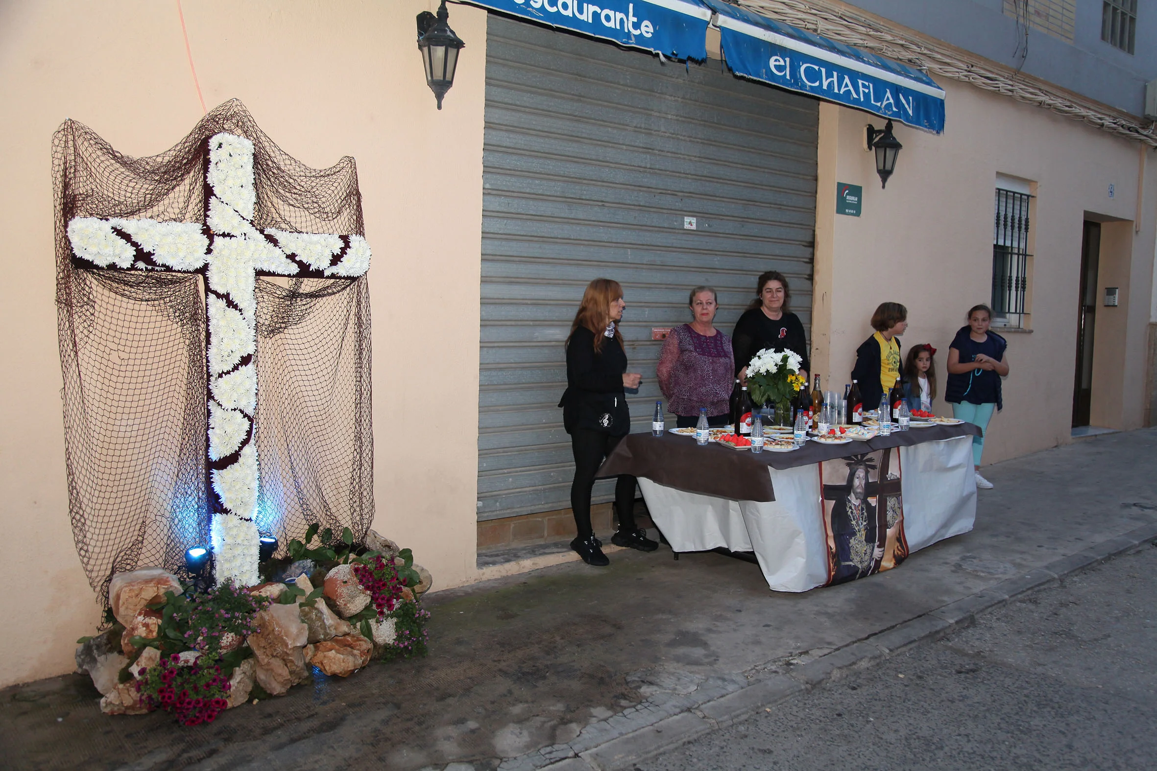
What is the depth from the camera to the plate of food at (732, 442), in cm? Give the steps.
Opposite edges: (718, 438), (751, 446)
Actual size across the line of sight ≈ 21.0 cm
Size in pixels = √((751 - 718)² + (446 - 438)²) = 34 px
Focal length ≈ 820 px
Depth = focal length × actual size / size in pixels = 820 × 21.0 / 34 = 506.5 cm
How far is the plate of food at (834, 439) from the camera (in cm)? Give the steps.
Opposite edges: (813, 438), (852, 440)
Actual size across the line of sight ≈ 24.9 cm
Size in pixels = √((852 - 813)² + (440 - 438)²) = 39 px
Depth = focal length × actual size / size in pixels = 820 × 24.9 / 39 = 523.5 cm
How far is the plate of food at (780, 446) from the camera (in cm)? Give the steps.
Opposite edges: (763, 445), (797, 447)
Actual size across the line of sight ≈ 20.7 cm
Size in pixels = √((797 - 763)² + (447 - 445)²) = 34 px
Depth = focal length × actual size / size in pixels = 820 × 20.7 / 34 = 499.2 cm
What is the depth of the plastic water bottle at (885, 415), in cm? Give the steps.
Opposite edges: (884, 391), (884, 436)
Actual size across the line of sight ≈ 31.1 cm
Size in pixels = 436 - 391 = 45 px
Depth = focal length × actual size / size in pixels = 820 × 31.1 / 45 = 566.7 cm
